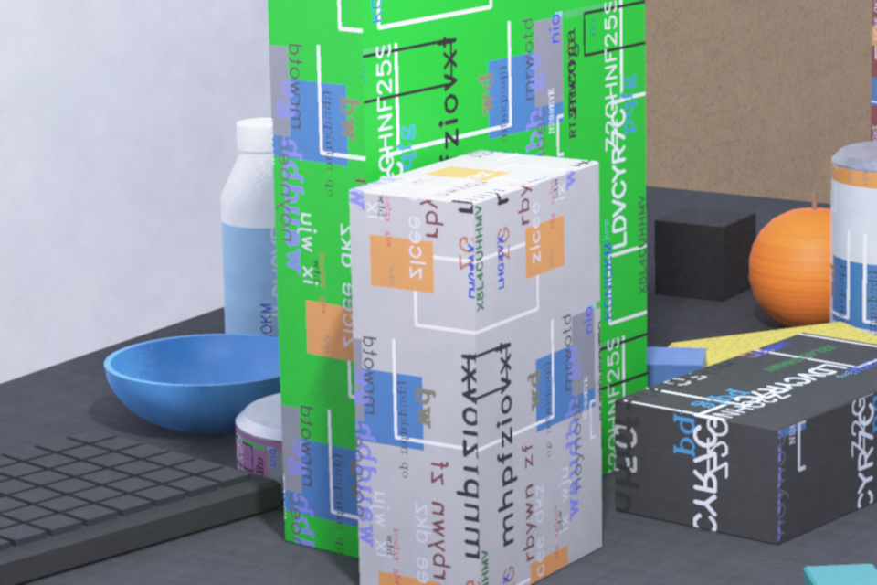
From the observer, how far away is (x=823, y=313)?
5.424ft

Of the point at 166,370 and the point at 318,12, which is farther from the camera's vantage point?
the point at 166,370

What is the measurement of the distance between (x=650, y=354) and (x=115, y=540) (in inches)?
12.33

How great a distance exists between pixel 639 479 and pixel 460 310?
17.9 centimetres

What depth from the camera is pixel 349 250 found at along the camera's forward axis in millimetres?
1274

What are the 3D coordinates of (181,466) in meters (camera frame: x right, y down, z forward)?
(-0.115, 0.078, 1.385)

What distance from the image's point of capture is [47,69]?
5.824 feet

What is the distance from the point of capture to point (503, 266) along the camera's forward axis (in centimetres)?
122.0

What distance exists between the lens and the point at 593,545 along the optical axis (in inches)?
51.38

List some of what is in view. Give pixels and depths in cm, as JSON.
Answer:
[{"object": "block", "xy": [703, 253], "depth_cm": 175.1}, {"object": "bowl", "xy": [195, 367], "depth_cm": 156.0}]

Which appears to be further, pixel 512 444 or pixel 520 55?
pixel 520 55

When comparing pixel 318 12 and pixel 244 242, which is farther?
pixel 244 242

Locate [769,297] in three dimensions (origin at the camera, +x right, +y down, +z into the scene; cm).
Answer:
(17.8, 0.3, 166.1)

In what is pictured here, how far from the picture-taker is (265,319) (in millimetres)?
1617

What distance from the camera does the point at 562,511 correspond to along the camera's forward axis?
128.0 centimetres

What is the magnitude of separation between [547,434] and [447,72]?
0.16 meters

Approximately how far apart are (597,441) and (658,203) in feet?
2.44

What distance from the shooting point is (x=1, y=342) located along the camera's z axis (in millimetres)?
1766
